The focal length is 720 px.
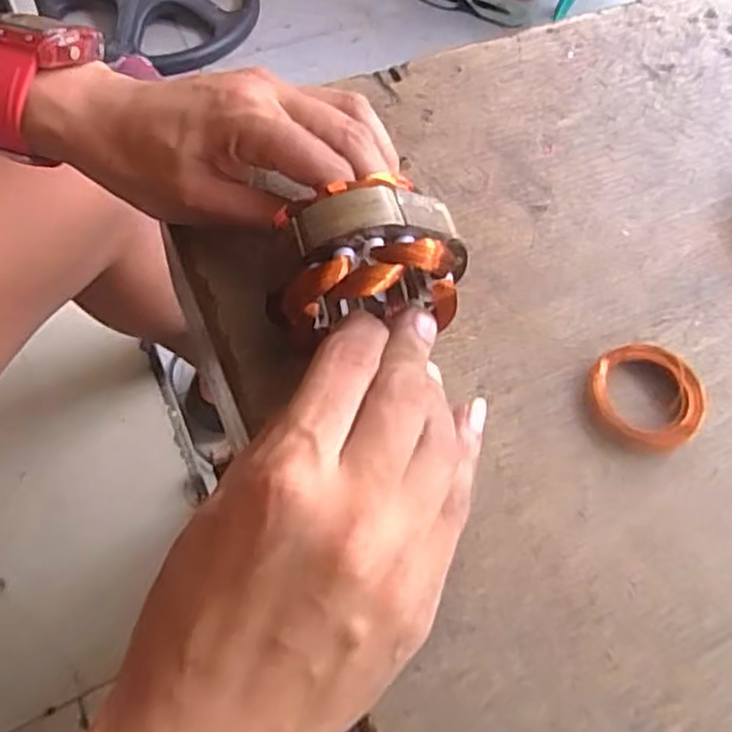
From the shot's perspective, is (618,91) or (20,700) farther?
(20,700)

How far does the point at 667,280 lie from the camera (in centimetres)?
34.1

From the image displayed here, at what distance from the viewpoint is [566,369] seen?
0.318 metres

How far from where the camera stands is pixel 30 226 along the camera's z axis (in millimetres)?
466

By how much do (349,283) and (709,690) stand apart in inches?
7.10

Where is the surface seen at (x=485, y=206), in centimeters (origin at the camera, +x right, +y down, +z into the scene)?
(5.9, -8.2, 35.1)

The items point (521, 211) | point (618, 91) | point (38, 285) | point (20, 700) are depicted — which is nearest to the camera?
point (521, 211)

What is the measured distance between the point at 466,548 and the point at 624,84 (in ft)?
0.908

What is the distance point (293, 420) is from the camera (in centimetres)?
22.2

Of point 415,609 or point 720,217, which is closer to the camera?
point 415,609

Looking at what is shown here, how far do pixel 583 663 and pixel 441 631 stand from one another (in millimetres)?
48

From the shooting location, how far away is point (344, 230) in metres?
0.237

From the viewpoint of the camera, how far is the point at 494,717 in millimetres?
262

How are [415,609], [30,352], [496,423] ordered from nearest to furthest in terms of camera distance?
[415,609] < [496,423] < [30,352]

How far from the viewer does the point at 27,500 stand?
2.483 feet

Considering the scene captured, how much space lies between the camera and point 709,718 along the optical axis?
26.9 centimetres

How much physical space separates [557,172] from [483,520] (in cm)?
18.1

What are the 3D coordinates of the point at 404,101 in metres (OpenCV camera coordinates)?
(0.022, -0.149, 0.379)

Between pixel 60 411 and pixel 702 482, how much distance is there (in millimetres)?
680

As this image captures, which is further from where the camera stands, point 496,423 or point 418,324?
point 496,423

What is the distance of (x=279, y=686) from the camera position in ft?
0.728

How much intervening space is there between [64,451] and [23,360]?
124mm

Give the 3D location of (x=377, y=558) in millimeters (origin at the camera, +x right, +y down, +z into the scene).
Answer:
(3, 50, 218)
